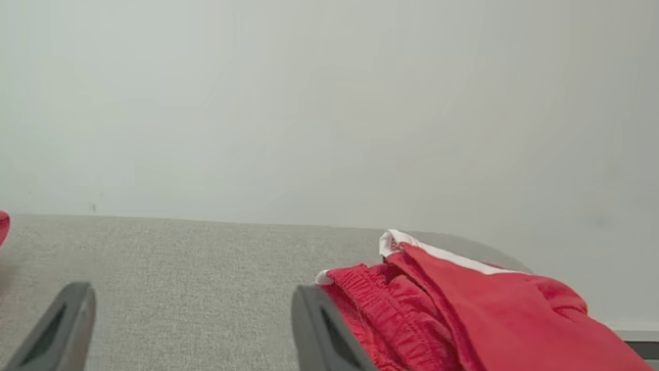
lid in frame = no
measured depth of the point at x=97, y=173 = 66 cm
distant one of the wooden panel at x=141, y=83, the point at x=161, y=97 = not in view
shorts in frame = yes
sensor-to-point at x=158, y=18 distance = 61 cm
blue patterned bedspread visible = no
